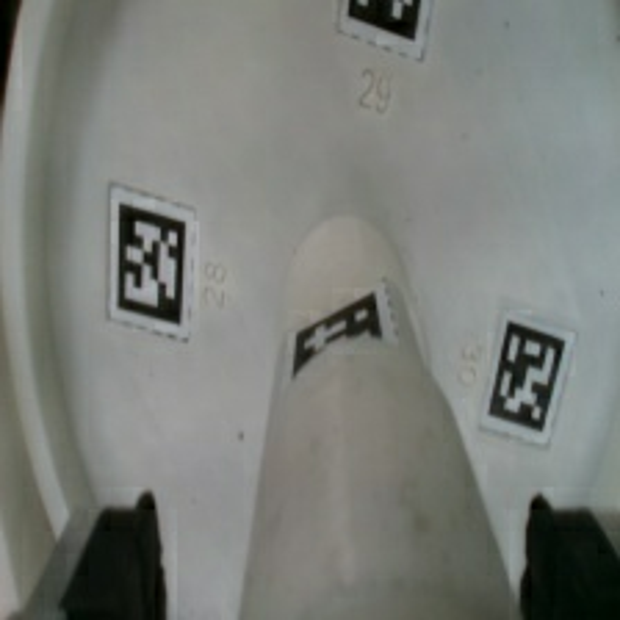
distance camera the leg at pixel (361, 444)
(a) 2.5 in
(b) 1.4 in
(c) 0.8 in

(a)

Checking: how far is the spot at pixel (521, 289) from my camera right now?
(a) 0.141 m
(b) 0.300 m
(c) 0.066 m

(a)

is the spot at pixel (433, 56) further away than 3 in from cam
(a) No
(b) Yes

(b)

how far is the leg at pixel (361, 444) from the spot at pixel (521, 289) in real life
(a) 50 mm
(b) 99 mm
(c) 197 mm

(b)

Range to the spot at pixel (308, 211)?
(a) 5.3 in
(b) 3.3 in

(a)

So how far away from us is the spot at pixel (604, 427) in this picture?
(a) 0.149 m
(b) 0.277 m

(a)

